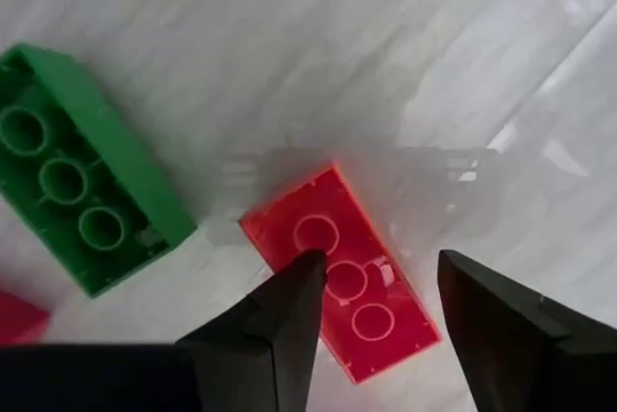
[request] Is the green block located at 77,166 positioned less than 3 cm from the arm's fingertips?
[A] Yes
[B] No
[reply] B
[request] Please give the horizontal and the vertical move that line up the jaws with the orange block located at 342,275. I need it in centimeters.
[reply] 1.0 cm left, 0.1 cm down
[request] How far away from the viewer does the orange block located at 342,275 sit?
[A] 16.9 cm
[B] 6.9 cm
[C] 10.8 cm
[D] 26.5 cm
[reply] C
